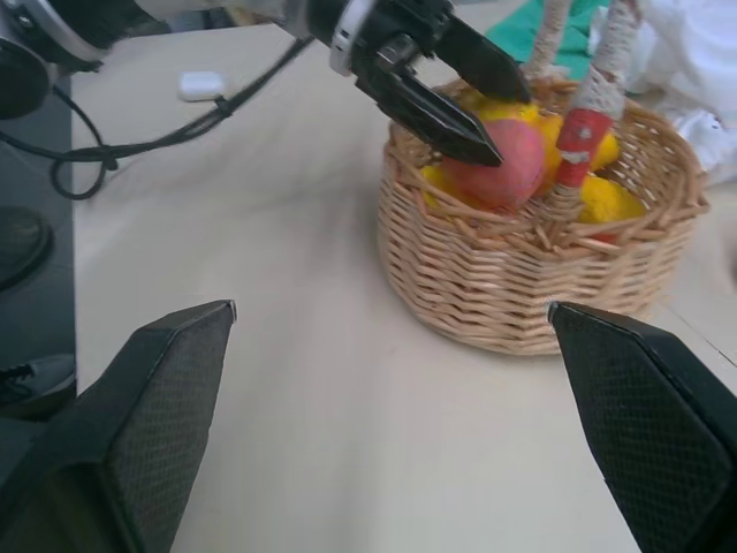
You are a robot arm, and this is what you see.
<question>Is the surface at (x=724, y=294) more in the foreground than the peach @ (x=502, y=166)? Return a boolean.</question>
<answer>false</answer>
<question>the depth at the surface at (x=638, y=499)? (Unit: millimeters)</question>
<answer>70mm</answer>
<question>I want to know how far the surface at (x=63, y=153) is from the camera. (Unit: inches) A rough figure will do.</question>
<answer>16in</answer>
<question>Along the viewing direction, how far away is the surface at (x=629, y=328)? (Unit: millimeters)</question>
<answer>75mm</answer>
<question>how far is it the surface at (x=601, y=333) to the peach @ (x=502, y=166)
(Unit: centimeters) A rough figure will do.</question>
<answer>19cm</answer>
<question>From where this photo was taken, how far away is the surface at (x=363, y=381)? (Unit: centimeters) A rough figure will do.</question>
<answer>28cm</answer>
